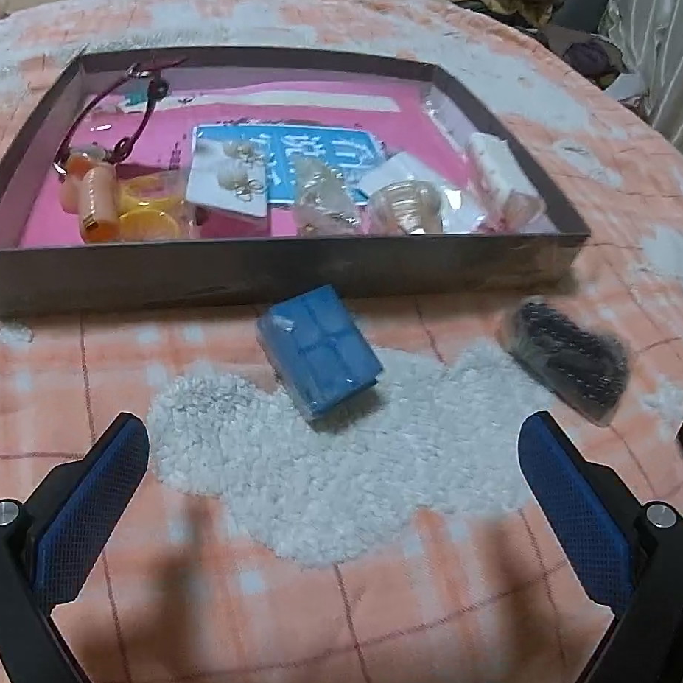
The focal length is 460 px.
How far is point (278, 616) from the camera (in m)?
0.119
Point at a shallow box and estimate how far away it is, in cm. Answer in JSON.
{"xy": [26, 259], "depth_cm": 14.6}
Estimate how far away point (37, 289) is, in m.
0.157
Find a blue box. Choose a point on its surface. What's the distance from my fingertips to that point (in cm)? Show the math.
Where the fingertips would meet: pixel (329, 413), depth ≈ 13.1 cm
Blue box: pixel (309, 335), depth ≈ 16.5 cm
Forward = object depth − fingertip depth = 16.5 − 13.1 = 3.4 cm
Right of the fingertips ≈ -0.8 cm
Down from the fingertips ≈ -2.0 cm
Straight-line distance = √(forward² + right² + down²) = √(3.4² + (-0.8)² + (-2.0)²) = 4.0 cm
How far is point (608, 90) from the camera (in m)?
1.205
